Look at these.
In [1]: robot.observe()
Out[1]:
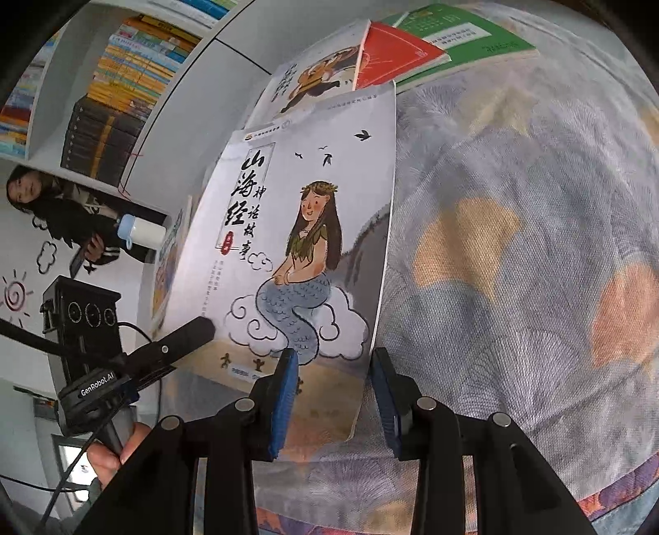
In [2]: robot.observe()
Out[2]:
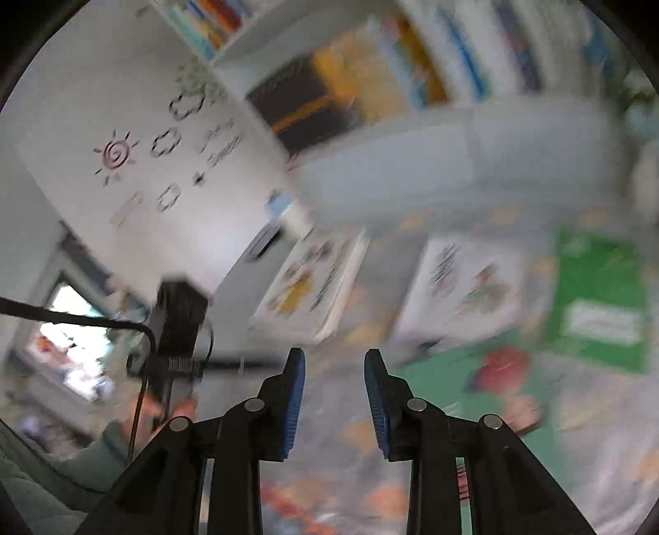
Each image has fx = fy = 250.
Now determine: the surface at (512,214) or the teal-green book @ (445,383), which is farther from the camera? surface at (512,214)
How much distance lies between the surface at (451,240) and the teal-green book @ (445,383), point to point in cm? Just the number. 24.7
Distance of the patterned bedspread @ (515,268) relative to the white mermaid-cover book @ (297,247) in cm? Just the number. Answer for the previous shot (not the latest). 13.2
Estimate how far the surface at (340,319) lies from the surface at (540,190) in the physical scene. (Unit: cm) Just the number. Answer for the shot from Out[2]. 47.4
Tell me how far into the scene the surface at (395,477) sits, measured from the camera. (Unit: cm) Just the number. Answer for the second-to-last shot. 9.7
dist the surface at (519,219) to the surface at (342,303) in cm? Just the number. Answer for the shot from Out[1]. 10.4
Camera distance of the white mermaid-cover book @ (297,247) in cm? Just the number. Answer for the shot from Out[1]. 17.0
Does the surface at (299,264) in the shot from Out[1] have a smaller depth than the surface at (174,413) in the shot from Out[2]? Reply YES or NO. YES
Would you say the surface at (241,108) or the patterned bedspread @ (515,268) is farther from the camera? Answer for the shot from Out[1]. surface at (241,108)
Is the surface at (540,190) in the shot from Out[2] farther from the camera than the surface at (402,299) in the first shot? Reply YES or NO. YES
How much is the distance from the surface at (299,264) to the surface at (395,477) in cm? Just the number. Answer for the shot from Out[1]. 13.8
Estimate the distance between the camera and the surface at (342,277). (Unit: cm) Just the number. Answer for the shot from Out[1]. 14.7
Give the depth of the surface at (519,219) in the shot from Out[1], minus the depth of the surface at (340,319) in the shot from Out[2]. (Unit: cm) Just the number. -32.1
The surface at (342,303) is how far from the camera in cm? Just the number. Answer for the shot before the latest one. 14.3
